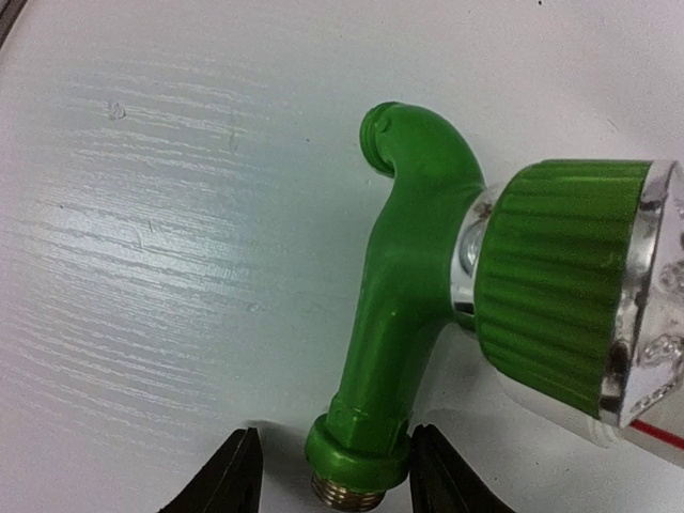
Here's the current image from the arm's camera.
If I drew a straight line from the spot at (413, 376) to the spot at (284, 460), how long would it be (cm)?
5.1 cm
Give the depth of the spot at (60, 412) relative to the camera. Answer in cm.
8.7 cm
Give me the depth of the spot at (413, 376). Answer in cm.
7.5 cm
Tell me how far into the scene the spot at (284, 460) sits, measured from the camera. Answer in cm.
9.7 cm
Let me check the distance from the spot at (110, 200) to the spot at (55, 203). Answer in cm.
2.0 cm
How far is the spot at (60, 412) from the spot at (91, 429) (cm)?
1.2 cm
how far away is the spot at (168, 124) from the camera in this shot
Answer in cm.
9.5 cm
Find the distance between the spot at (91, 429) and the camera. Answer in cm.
8.8 cm
